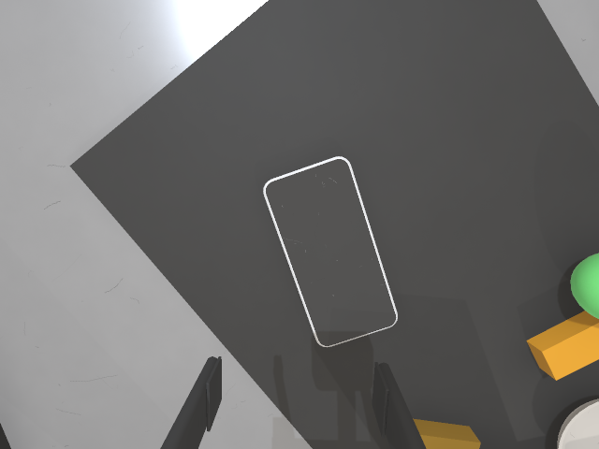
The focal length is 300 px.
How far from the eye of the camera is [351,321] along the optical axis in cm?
25.6

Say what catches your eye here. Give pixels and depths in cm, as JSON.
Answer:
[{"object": "phone", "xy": [331, 251], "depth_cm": 24.7}, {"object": "block", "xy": [446, 435], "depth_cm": 26.5}]

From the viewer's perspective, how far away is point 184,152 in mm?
243

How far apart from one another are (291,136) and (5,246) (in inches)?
10.11

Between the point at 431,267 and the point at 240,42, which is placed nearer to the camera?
the point at 240,42

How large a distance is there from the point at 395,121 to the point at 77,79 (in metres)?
0.251

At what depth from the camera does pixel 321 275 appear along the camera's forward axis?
0.250m

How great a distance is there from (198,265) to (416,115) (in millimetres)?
214

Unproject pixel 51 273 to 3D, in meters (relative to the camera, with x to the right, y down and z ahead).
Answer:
(-0.211, 0.042, 0.259)

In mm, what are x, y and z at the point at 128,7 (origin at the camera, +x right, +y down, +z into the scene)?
(-129, -164, 230)

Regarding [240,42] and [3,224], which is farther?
[3,224]

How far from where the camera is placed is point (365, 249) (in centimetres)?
24.7

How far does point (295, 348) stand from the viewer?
0.268 m

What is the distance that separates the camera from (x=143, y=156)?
0.243m

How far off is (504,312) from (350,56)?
9.87 inches

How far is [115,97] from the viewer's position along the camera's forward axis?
9.43 inches

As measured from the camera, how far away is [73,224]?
0.831 ft
